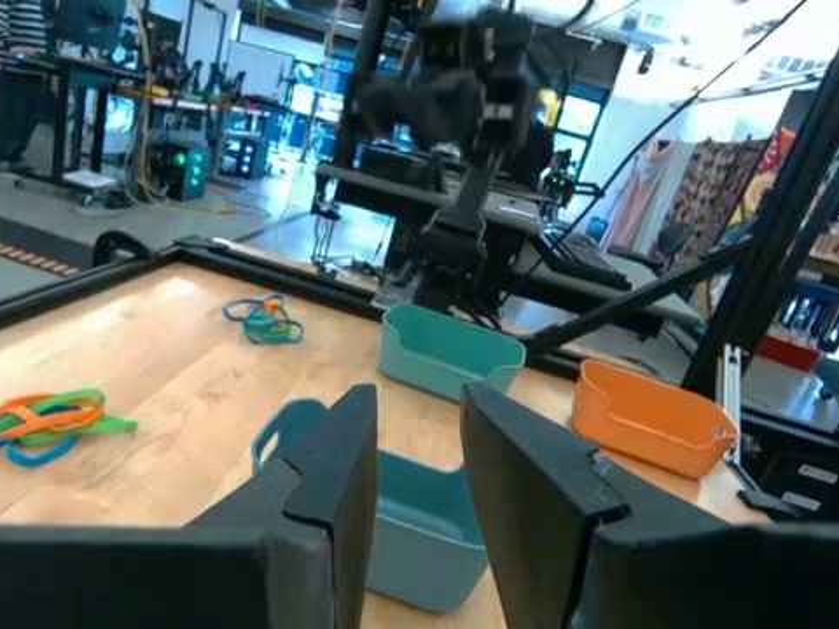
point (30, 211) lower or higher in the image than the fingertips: Higher
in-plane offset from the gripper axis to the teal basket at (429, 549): Right 22 mm; down 160 mm
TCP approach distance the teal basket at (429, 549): 142 mm
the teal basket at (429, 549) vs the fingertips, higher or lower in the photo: Lower
